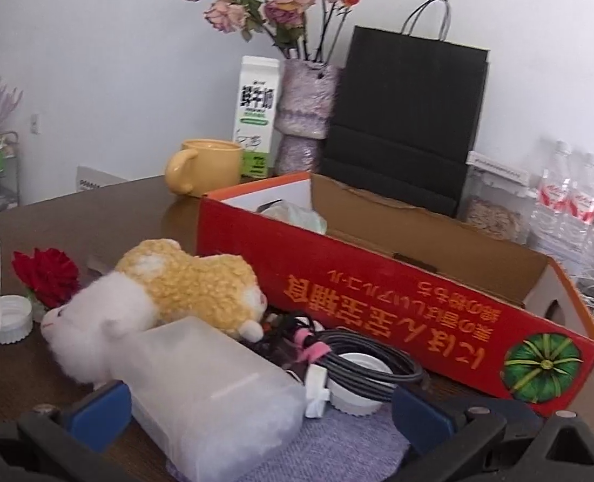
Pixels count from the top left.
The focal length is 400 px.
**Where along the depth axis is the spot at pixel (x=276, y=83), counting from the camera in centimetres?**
70.7

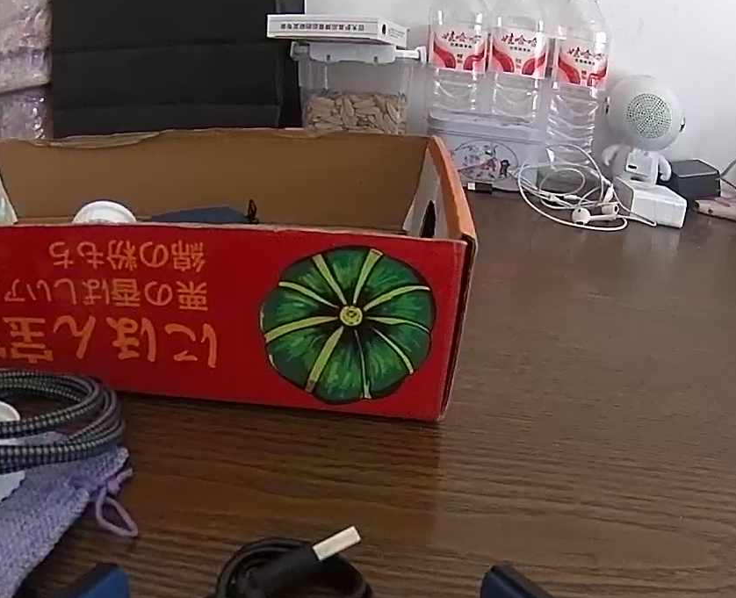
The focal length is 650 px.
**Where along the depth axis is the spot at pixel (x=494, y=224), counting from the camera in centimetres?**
49.1

